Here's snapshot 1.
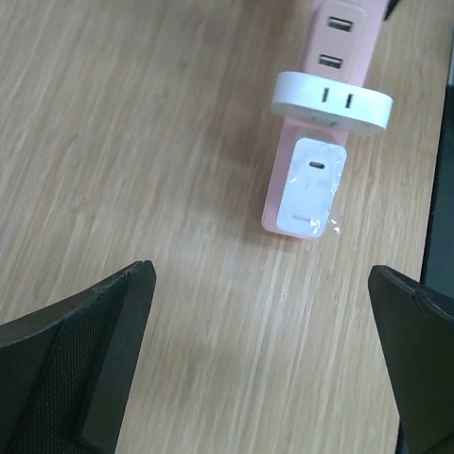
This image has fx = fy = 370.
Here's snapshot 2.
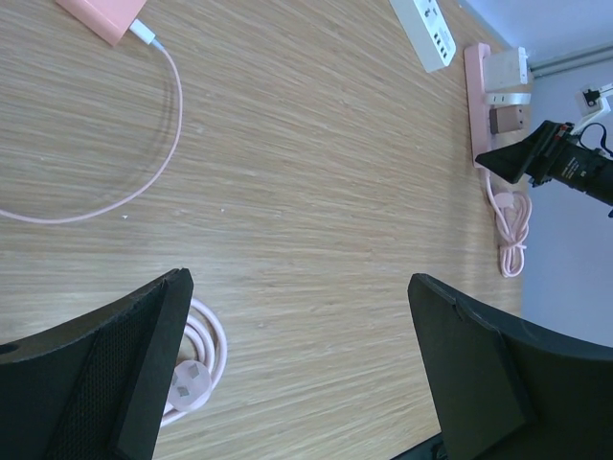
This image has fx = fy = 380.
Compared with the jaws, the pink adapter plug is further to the left in the image.
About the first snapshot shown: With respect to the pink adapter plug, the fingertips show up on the left side of the frame.
